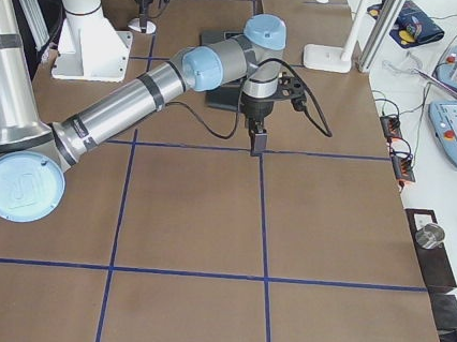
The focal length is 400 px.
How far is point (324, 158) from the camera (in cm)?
122.4
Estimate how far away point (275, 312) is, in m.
0.96
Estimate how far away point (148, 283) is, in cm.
100.2
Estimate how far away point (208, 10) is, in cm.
165.6
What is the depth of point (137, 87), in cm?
79.4
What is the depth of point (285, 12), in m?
1.66
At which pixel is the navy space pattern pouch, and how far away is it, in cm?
(411, 26), 172.3 cm
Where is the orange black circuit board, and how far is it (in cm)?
(391, 124), 138.0 cm
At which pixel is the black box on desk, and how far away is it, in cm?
(429, 236), 108.2 cm
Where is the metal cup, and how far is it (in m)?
(430, 235), 1.087 m
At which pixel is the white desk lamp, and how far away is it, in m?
(313, 56), 1.458 m
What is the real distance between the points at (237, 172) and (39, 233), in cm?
59.0
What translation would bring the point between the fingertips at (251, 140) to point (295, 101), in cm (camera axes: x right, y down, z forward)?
6.9, -7.7, -13.7
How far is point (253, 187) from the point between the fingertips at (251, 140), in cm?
23.7
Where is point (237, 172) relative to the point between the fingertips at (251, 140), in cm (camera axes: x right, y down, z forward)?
-0.4, 8.4, 22.8
